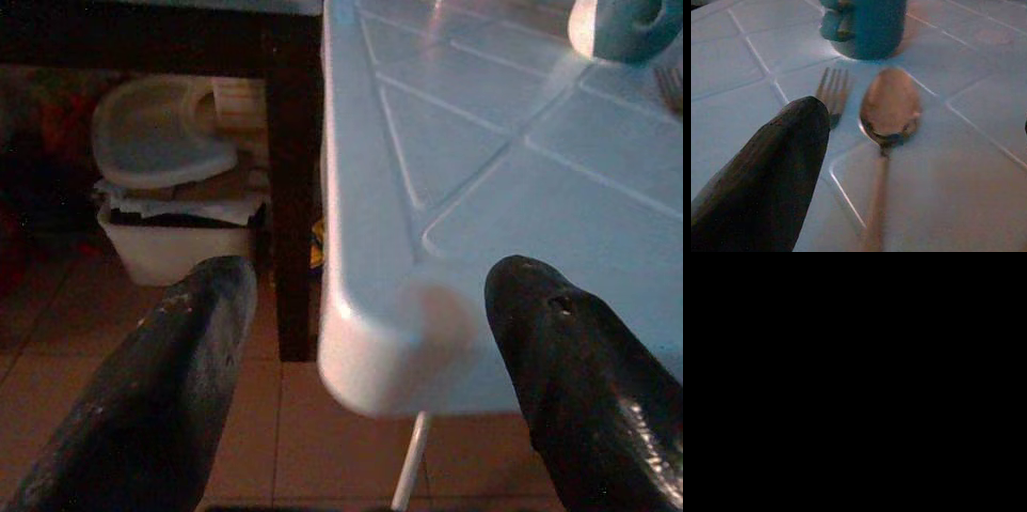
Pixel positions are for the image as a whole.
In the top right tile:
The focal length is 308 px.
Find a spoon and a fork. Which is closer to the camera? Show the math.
Spoon: at (886, 118), depth: about 19.1 cm
Fork: at (831, 91), depth: about 21.6 cm
Compare the depths: 19.1 < 21.6
Closer: spoon
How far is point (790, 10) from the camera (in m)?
0.353
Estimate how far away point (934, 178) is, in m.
0.158
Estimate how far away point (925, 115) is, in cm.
20.0
